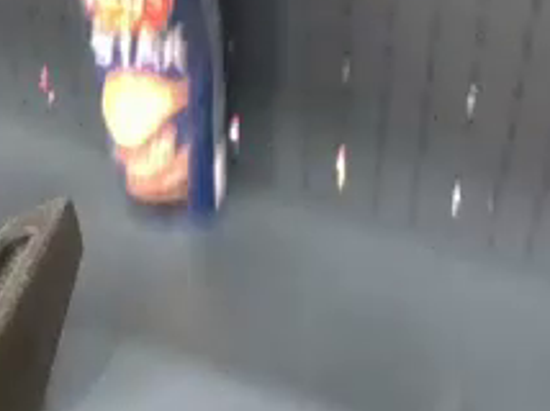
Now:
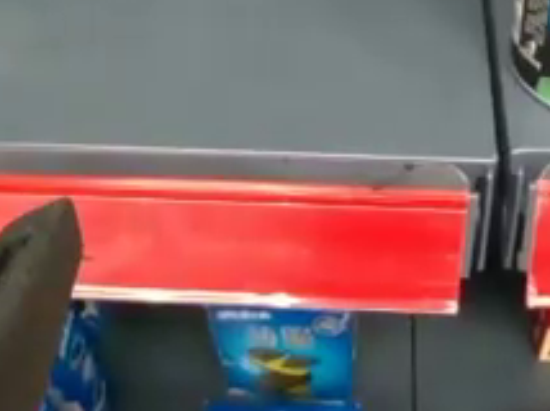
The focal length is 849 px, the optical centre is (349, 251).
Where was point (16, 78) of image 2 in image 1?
out of view
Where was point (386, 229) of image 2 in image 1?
out of view
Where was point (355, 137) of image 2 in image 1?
out of view
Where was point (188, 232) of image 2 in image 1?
out of view
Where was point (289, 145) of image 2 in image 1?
out of view
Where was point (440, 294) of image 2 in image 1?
out of view
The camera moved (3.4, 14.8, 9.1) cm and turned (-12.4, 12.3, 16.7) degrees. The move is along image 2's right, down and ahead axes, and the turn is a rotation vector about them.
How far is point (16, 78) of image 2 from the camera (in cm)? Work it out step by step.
Match in image 1: out of view, so can't triangulate
Depth ≈ 27.5 cm
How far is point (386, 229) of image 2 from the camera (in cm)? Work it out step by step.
Match in image 1: out of view, so can't triangulate
Depth ≈ 25.7 cm
